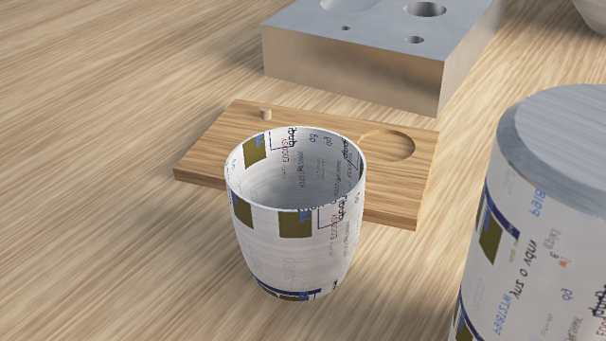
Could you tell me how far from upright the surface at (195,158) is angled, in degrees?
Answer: 90
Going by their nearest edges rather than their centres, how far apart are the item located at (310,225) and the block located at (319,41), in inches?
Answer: 5.3
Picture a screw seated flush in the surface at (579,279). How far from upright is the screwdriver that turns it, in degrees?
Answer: 90
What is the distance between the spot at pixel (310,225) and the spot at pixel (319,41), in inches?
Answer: 8.5
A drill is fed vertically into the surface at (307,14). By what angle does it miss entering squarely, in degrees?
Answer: 0
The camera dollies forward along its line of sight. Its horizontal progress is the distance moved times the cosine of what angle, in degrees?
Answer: 37
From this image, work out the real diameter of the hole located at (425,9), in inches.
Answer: 1.3
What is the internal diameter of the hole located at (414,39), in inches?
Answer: 0.5
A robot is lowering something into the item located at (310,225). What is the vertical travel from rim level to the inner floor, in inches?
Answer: 2.2
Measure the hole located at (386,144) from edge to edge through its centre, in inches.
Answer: 1.4
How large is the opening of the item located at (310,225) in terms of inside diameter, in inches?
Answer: 2.4
